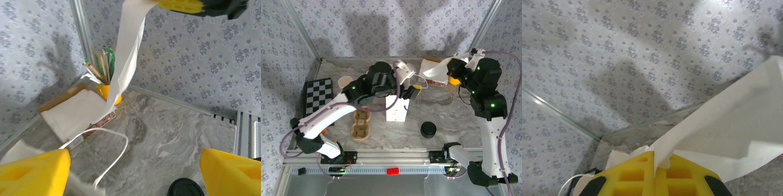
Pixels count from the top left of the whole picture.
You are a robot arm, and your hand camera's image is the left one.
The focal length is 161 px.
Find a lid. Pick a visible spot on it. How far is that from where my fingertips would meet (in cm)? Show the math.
Where the fingertips would meet: pixel (134, 158), depth: about 9.3 cm
Lid: pixel (185, 188), depth: about 39.6 cm
Ahead = object depth - fingertip depth = 39.6 - 9.3 = 30.3 cm
Right of the fingertips: about 13.2 cm
Down from the fingertips: about 19.1 cm
Distance = sqrt(ahead^2 + right^2 + down^2) = sqrt(30.3^2 + 13.2^2 + 19.1^2) = 38.2 cm
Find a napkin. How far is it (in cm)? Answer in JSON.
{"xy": [130, 53], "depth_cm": 16.6}
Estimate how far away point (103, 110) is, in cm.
60.2
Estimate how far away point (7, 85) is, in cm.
53.8
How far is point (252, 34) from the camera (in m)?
0.47
